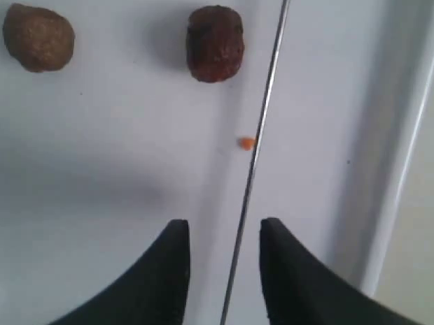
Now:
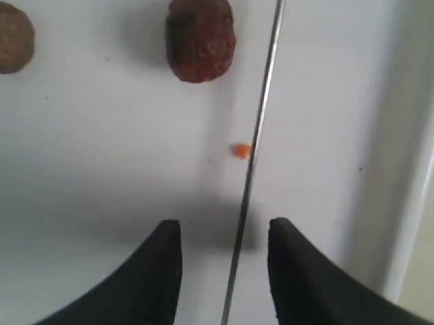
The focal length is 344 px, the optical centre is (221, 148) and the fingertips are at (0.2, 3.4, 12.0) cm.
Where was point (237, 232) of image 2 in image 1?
[238, 226]
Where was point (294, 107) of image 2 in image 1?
[292, 106]
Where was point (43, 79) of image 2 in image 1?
[79, 77]
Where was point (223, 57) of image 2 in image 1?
[234, 61]
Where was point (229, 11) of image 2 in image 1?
[240, 23]
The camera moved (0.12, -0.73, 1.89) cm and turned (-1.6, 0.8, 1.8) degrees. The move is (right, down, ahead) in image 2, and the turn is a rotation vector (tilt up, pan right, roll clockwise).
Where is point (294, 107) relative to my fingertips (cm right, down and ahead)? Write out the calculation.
Same point in image 1: (292, 106)
Lens distortion: small
Corrected for the turn = (292, 106) rotated by (1.6, -0.8, -1.8) degrees = (286, 94)
Shift in y = 94 - 107 = -13 px
Pixels from centre = 94 - 148 = -54 px
Depth = (focal length * move down - pixels from centre * move ahead) / shift = (344 * (-0.73) - (-54) * 1.89) / (-13) = (-251.12 - (-102.06)) / (-13) = -149.06 / (-13) = 11.5 cm
Right of the camera = (x - centre x) * depth / focal length = (294 - 221) * 11.5 / 344 = 2.4 cm
Down from the camera = (y - centre y) * depth / focal length = (107 - 148) * 11.5 / 344 = -1.4 cm
Offset = (right, down, depth) - fingertips = (2.4, -1.4, 11.5) - (0.2, 3.4, 12.0) = (2.2, -4.8, -0.5) cm
Would the fingertips close on that exact spot? no
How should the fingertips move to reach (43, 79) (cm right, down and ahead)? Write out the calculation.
Same point in image 1: (79, 77)
Lens distortion: small
Corrected for the turn = (79, 77) rotated by (1.6, -0.8, -1.8) degrees = (70, 71)
Shift in x = 70 - 43 = 27 px
Pixels from centre = 70 - 221 = -151 px
Depth = (focal length * move right - pixels from centre * move ahead) / shift = (344 * 0.12 - (-151) * 1.89) / 27 = (41.28 - (-285.39)) / 27 = 326.67 / 27 = 12.1 cm
Right of the camera = (x - centre x) * depth / focal length = (43 - 221) * 12.1 / 344 = -6.3 cm
Down from the camera = (y - centre y) * depth / focal length = (79 - 148) * 12.1 / 344 = -2.4 cm
Offset = (right, down, depth) - fingertips = (-6.3, -2.4, 12.1) - (0.2, 3.4, 12.0) = (-6.5, -5.8, 0.1) cm
Would the fingertips close on that exact spot? no
